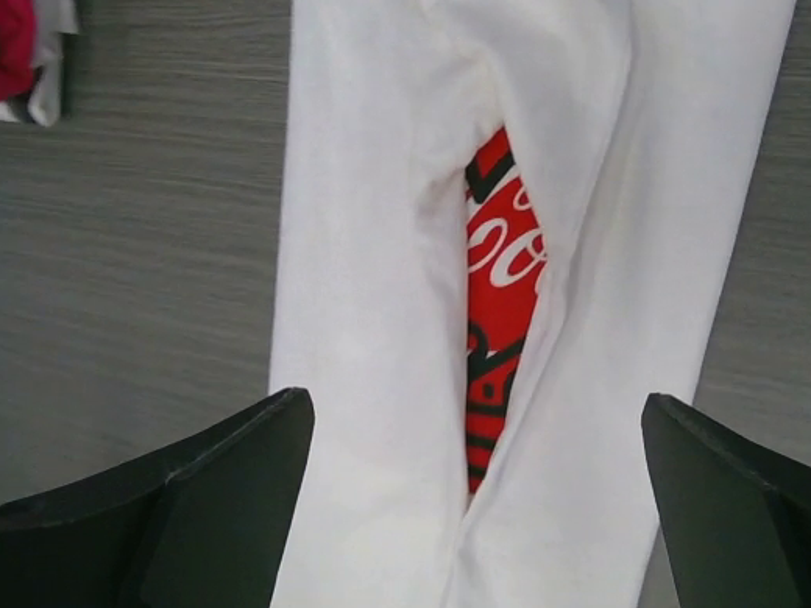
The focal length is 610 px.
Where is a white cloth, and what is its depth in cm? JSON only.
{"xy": [626, 69], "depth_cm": 27.9}
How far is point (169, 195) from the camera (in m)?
0.385
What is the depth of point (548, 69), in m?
0.291
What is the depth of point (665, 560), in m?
0.311
